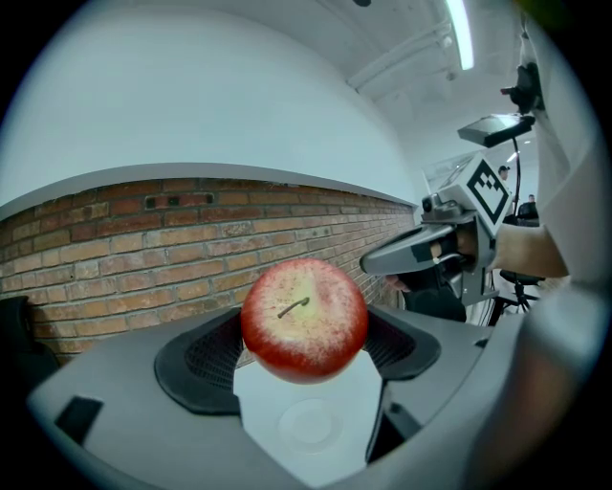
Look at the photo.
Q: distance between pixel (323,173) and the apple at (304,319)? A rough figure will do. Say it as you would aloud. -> Six hundred thirteen millimetres
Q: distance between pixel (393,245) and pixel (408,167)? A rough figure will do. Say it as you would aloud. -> Three thousand one hundred forty-seven millimetres
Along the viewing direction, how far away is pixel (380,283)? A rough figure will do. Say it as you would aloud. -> One thousand eighty-five millimetres
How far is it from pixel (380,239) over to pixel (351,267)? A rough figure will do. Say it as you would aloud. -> Five hundred thirteen millimetres
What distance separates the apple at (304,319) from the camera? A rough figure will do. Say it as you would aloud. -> Fifty-eight millimetres
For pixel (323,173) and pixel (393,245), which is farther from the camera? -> Pixel (323,173)
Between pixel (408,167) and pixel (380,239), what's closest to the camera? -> Pixel (380,239)
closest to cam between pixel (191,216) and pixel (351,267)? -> Pixel (191,216)
